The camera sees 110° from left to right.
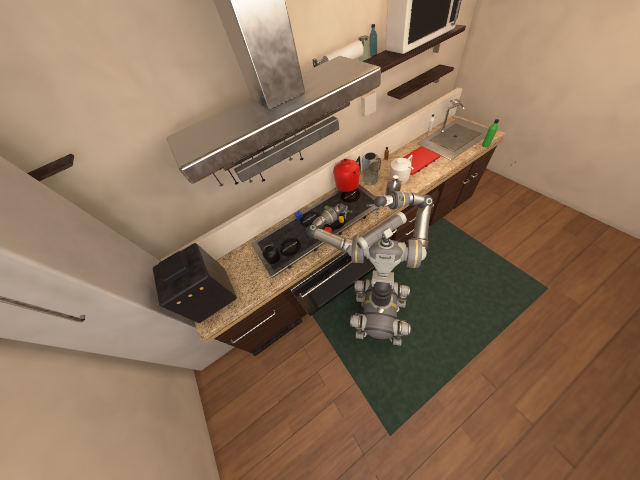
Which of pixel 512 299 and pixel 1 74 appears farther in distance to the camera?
pixel 512 299

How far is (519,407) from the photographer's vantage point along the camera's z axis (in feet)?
5.950

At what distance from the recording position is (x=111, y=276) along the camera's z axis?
1.355 metres

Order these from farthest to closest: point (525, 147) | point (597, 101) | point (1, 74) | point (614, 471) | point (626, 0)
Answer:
point (525, 147) > point (597, 101) > point (626, 0) > point (614, 471) > point (1, 74)

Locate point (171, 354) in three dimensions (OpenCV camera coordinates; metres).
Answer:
(-1.278, 0.985, 1.935)

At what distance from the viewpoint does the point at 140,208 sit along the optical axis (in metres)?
1.889

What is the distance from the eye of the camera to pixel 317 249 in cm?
192.7

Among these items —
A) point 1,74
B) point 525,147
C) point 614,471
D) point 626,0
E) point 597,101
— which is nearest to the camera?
point 1,74

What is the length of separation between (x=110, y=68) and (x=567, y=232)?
4331 millimetres

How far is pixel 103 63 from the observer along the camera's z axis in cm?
129.9

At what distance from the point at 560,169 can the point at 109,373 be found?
472.3cm

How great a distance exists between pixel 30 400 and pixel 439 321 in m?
2.887

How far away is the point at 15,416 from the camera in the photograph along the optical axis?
3.444 feet

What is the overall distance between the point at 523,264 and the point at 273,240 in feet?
8.778

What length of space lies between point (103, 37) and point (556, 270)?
4090 millimetres

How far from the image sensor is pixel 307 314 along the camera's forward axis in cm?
255.8

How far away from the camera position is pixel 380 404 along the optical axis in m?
1.973

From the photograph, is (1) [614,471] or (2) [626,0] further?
(2) [626,0]

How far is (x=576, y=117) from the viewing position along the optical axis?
2273mm

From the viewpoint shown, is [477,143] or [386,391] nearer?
[386,391]

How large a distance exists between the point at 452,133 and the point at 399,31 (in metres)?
1.129

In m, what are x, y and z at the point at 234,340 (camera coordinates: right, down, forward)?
(-0.766, 0.901, 2.016)

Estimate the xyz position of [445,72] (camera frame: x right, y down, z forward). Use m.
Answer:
(1.325, -1.768, 2.373)
